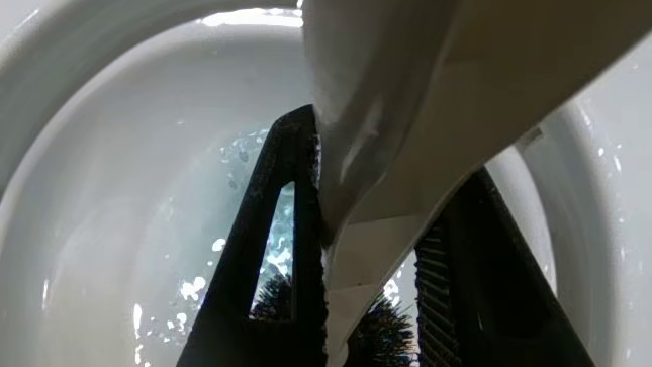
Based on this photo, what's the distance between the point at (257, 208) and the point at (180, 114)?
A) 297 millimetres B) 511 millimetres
A
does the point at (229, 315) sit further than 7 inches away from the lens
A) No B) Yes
A
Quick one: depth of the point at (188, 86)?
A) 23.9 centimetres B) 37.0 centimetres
B
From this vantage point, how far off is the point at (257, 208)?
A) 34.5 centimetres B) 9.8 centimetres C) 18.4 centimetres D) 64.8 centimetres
B
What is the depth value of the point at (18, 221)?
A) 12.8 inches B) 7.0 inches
A
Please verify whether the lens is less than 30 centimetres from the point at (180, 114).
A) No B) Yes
A
